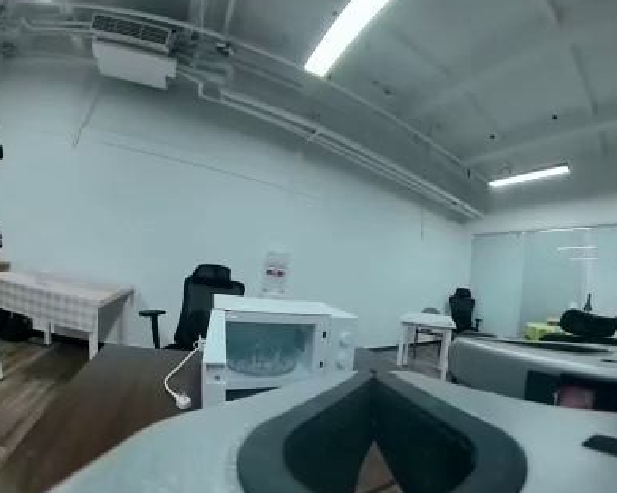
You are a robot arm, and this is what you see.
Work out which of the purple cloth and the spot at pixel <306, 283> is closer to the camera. not visible
